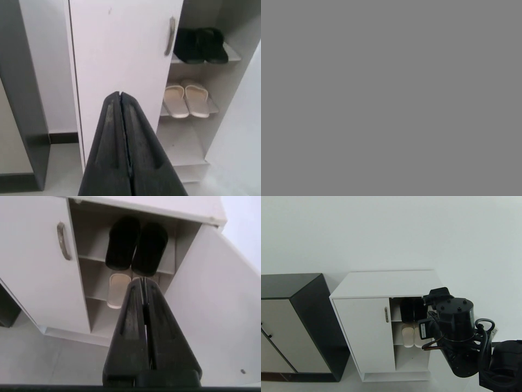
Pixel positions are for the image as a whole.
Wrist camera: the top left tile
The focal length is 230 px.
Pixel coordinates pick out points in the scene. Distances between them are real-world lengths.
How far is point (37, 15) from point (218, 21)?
56.7 cm

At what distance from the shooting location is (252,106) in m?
0.654

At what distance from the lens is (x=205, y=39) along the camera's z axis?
0.696m

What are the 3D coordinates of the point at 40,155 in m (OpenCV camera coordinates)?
(-0.336, 0.214, 0.805)

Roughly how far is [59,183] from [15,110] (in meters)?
0.431

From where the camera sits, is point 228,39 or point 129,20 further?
point 228,39

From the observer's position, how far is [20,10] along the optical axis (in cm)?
65.1

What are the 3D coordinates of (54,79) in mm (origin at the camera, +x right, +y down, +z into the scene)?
(-284, -69, 822)

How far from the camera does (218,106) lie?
77.5 centimetres

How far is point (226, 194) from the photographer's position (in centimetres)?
91.4

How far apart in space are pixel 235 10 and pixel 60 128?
2.518 feet

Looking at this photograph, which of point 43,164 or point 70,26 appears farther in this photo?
point 43,164

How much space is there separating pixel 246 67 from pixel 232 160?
30.6 cm

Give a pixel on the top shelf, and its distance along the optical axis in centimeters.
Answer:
[232, 57], 66.7 centimeters

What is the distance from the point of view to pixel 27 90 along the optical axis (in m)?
0.692

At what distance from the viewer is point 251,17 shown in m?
0.620

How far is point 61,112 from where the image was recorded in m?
0.925

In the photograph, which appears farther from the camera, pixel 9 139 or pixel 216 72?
pixel 216 72
